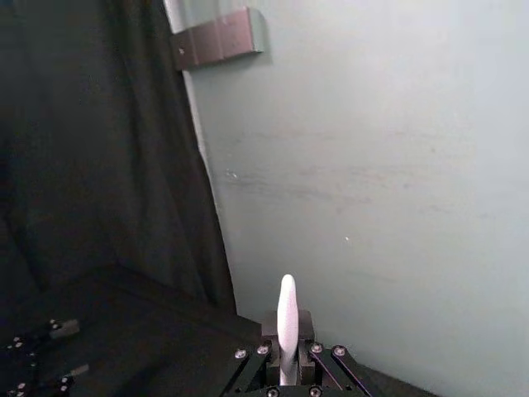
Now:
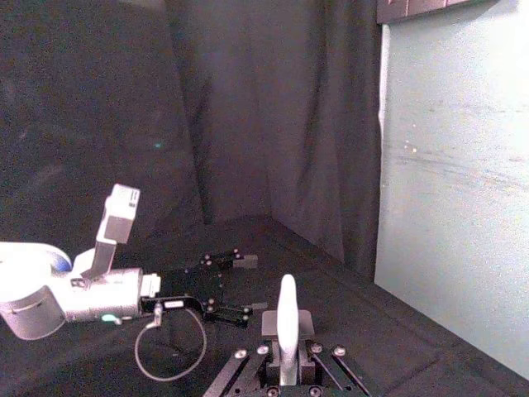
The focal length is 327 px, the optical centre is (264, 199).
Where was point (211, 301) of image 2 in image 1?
[21, 386]
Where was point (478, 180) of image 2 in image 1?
[285, 193]
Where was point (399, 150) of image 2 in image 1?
[224, 177]
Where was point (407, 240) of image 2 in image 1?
[249, 253]
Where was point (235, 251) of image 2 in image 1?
[52, 322]
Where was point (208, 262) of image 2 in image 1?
[18, 344]
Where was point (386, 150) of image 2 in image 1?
[214, 179]
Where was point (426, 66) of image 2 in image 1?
[225, 105]
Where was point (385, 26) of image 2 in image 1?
[185, 72]
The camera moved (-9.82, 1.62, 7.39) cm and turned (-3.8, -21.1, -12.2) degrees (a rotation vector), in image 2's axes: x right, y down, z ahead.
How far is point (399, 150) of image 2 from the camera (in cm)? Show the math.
Match in image 1: (224, 177)
Lens distortion: small
Without the rotation = (224, 177) rotated by (3.8, 21.1, 12.2) degrees = (354, 159)
Disparity in x = 354 − 399 = -45 px
Pixels from centre = 354 − 264 = 90 px
Depth = (focal length × move right − pixels from centre × move ahead) ÷ disparity = (327 × (-9.82) − 90 × 7.39) ÷ (-45) = (-3211.14 − 665.1) ÷ (-45) = -3876.24 ÷ (-45) = 86.1 cm
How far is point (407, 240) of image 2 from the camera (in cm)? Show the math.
Match in image 1: (249, 253)
Lens distortion: small
Without the rotation = (249, 253) rotated by (3.8, 21.1, 12.2) degrees = (362, 242)
Disparity in x = 362 − 407 = -45 px
Pixels from centre = 362 − 264 = 98 px
Depth = (focal length × move right − pixels from centre × move ahead) ÷ disparity = (327 × (-9.82) − 98 × 7.39) ÷ (-45) = (-3211.14 − 724.22) ÷ (-45) = -3935.36 ÷ (-45) = 87.5 cm
